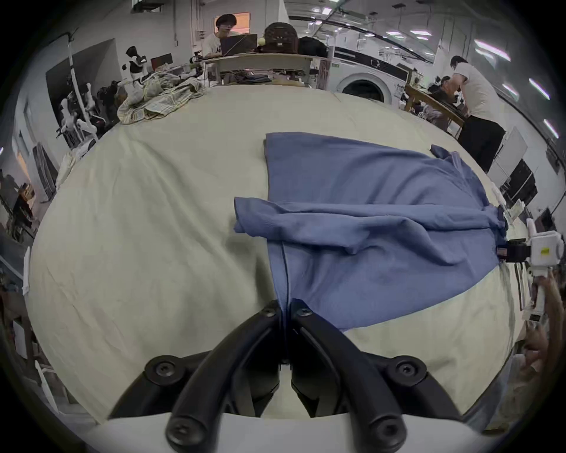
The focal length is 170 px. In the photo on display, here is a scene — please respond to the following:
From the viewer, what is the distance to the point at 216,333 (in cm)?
11.2

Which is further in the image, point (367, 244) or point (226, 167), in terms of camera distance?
point (226, 167)

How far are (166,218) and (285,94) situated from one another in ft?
1.856

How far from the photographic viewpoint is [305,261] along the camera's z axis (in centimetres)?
13.8

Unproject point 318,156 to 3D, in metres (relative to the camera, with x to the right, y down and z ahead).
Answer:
(0.052, -0.105, 0.232)

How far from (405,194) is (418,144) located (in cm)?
33.6

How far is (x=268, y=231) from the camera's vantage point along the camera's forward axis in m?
0.142

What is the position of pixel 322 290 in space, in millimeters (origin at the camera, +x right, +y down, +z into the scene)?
(33, 52, 130)

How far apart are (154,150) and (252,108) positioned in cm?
25.5

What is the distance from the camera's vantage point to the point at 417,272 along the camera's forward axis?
14.2cm

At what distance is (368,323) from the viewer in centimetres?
12.0

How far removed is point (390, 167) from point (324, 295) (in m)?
0.239

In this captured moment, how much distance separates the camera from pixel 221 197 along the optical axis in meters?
0.186

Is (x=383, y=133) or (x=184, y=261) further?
(x=383, y=133)

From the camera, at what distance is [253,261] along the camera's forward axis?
0.486 ft

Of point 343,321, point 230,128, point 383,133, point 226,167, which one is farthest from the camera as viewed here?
point 383,133

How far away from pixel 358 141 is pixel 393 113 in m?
0.543

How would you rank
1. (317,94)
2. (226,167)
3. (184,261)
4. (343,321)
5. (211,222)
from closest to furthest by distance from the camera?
(343,321)
(184,261)
(211,222)
(226,167)
(317,94)

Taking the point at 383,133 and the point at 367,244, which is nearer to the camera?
the point at 367,244

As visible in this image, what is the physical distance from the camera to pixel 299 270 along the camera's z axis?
0.436ft

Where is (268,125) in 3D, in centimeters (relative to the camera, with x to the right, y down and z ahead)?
(-2.9, -20.3, 29.6)

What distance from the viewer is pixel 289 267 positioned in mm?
132

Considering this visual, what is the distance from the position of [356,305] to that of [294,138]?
0.814 ft
